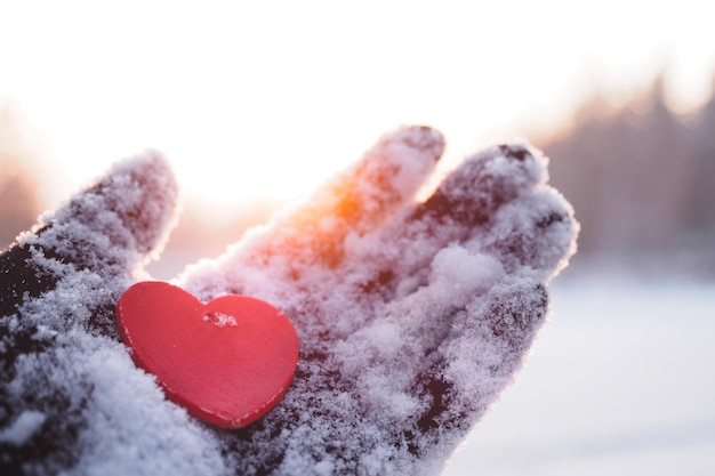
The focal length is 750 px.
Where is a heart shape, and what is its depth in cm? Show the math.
Pixel: (210, 349)
Edge pixels: (117, 308), (288, 384)
Span in pixels = sqrt((288 - 117)**2 + (384 - 308)**2) = 187 px
Physical span ~ 4.7 cm
Depth = focal length * physical span / span in pixels = 750 * 4.7 / 187 = 18.9 cm
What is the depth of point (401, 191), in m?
0.239
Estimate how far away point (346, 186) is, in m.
0.240
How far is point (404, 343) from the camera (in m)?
0.203
